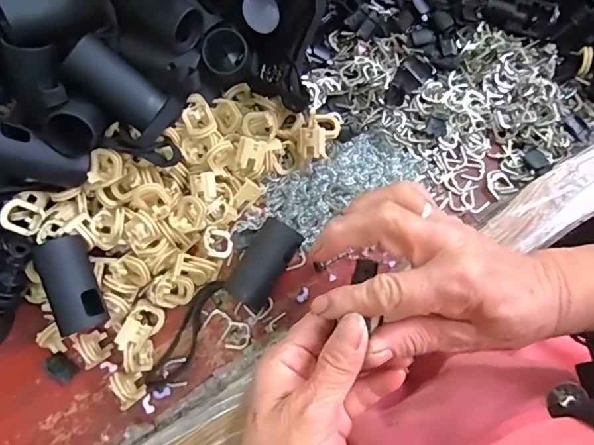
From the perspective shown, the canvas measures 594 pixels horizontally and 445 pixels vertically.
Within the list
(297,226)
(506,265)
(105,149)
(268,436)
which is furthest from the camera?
(297,226)

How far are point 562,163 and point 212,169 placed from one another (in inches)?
10.42

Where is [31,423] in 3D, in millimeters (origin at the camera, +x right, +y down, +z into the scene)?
(-182, 138, 317)

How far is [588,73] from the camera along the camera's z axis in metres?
0.366

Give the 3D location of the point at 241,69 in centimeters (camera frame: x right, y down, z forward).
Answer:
(-4.0, -11.1, 33.5)

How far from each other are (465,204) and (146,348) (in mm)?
261

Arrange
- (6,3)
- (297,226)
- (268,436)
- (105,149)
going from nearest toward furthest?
(268,436) < (6,3) < (105,149) < (297,226)

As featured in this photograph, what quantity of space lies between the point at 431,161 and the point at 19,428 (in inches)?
13.95

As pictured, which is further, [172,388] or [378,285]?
[172,388]

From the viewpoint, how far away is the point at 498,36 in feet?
1.230

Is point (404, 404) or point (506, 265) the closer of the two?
point (506, 265)

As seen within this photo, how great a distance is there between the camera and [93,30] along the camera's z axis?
0.293m

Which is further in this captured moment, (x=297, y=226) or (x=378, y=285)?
(x=297, y=226)

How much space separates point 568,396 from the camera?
0.226 m

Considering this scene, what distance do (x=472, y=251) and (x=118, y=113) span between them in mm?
236

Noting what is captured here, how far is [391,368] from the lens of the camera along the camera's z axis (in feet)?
0.804

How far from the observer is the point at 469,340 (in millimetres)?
232

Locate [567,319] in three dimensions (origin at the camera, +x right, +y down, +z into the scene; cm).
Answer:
(13.9, 5.0, 23.7)

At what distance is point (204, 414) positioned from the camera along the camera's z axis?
306 millimetres

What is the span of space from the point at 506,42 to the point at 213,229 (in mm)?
276

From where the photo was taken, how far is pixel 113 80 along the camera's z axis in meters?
0.295

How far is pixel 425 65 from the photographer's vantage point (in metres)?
0.376

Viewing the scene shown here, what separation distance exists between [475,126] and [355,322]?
22.5 cm
